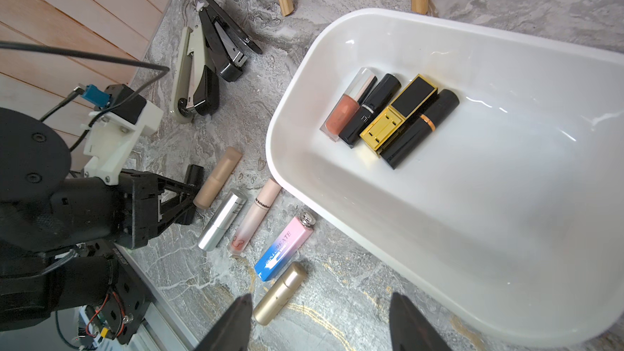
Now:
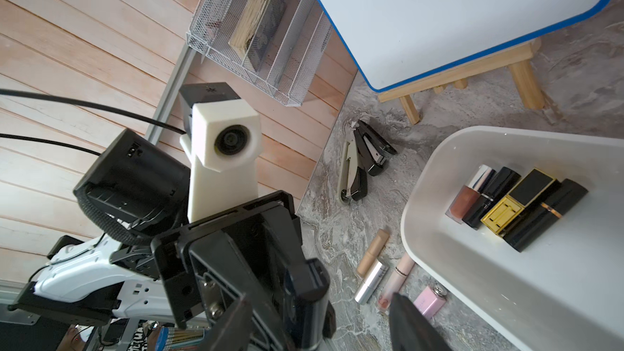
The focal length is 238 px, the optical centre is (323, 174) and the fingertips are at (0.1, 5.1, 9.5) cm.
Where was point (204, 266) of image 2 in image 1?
out of view
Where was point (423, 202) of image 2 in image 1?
[295, 114]
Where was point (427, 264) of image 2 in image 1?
[298, 190]
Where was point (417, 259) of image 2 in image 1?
[287, 185]
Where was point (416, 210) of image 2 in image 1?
[286, 123]
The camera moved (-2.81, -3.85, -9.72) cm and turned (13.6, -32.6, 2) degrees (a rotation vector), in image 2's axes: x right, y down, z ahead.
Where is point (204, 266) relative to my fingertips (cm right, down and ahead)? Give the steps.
In image 1: out of view, so can't triangulate
Estimated depth ≈ 14.8 cm
Right of the camera ≈ -7.4 cm
Down from the camera ≈ 5.3 cm
From the fingertips = (right, down, depth) − fingertips = (-7.4, 5.3, 14.8) − (0.1, 5.1, 9.5) = (-7.5, 0.2, 5.3) cm
If I closed now, would that point be between the fingertips? no
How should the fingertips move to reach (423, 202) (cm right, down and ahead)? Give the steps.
In image 1: (295, 114)
Lens distortion: small, but non-square pixels can throw off triangulation
Estimated depth ≈ 31.7 cm
Right of the camera ≈ 13.4 cm
Down from the camera ≈ 3.5 cm
From the fingertips = (right, down, depth) − fingertips = (13.4, 3.5, 31.7) − (0.1, 5.1, 9.5) = (13.3, -1.6, 22.2) cm
If I closed now, would that point be between the fingertips? no
